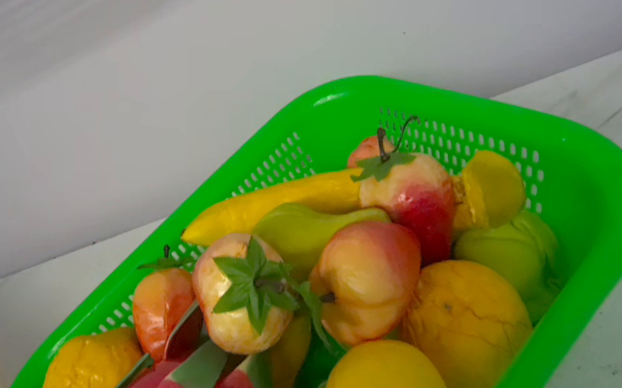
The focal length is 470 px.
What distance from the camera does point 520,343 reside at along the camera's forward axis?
0.234 m

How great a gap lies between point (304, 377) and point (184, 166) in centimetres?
27.8

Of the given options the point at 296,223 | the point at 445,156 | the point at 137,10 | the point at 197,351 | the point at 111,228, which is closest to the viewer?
the point at 197,351

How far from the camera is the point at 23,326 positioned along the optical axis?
510 mm

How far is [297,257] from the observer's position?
0.901 ft

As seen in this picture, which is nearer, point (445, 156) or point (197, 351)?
point (197, 351)

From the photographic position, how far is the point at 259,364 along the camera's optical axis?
0.866 ft

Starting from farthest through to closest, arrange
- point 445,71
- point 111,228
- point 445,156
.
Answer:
point 111,228
point 445,71
point 445,156

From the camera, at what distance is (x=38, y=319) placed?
50.9cm

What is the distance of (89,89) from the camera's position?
451 mm

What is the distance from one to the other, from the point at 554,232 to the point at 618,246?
7.6cm

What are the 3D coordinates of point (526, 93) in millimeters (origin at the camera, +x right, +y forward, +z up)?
(195, 450, 87)

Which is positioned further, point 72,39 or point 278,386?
point 72,39

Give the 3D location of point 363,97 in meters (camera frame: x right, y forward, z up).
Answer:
(0.040, 0.386, 0.074)

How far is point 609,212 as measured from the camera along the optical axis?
0.244 metres

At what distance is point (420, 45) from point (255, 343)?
32.1 cm

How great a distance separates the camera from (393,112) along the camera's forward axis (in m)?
0.373

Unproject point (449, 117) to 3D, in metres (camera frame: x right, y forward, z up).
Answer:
(0.094, 0.335, 0.050)

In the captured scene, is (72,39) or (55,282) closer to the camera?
(72,39)

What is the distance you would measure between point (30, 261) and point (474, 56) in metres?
0.596

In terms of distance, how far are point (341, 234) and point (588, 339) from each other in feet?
0.571

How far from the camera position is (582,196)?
27.3 centimetres

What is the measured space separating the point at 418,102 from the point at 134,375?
254mm
